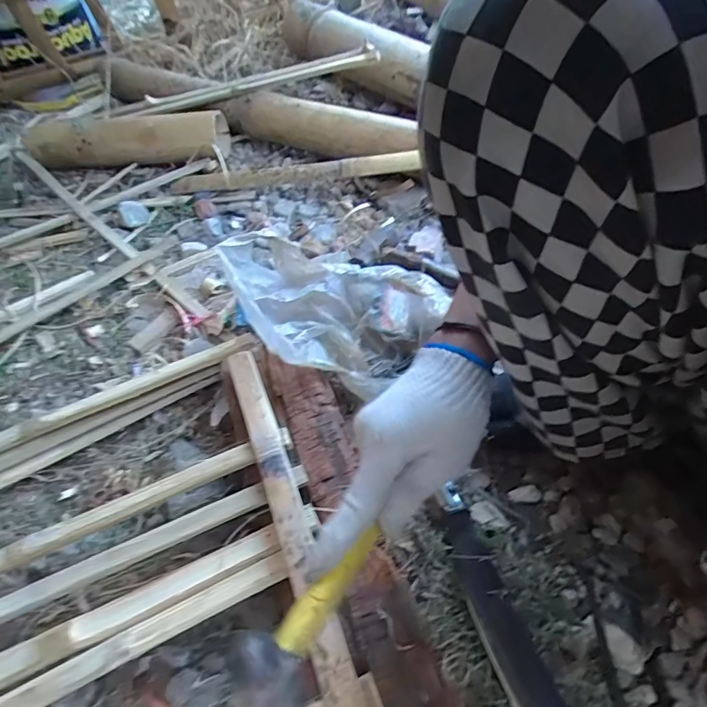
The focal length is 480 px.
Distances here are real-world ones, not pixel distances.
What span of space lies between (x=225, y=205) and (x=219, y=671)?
68.4 cm

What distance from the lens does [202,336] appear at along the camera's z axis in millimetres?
657

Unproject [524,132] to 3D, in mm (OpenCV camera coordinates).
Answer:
(66, -86, 185)

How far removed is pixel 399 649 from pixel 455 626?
0.074 meters

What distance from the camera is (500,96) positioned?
0.595ft

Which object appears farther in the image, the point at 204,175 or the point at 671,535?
the point at 204,175

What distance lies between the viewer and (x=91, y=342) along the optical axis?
65.2 cm

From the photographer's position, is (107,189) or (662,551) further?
(107,189)

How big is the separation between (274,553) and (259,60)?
1.035 metres

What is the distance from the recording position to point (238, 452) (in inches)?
19.30

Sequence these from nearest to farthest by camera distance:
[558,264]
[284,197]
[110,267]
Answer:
[558,264], [110,267], [284,197]

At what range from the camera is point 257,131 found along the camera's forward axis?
0.909 meters

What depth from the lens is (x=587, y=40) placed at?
0.158 metres

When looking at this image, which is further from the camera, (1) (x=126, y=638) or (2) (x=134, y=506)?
(2) (x=134, y=506)

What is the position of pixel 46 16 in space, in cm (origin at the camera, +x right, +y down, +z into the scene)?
(-57.1, -62.8, 88.8)

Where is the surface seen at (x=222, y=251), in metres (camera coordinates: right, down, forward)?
(-0.159, -0.124, 0.580)

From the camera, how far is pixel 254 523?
461mm

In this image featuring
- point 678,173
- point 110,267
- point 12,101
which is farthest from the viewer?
point 12,101

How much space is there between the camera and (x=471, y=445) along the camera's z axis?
33.4 cm

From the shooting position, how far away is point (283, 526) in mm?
426

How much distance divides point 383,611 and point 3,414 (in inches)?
20.40

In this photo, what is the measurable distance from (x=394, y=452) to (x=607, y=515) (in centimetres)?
29.1

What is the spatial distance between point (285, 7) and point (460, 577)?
1.202 meters
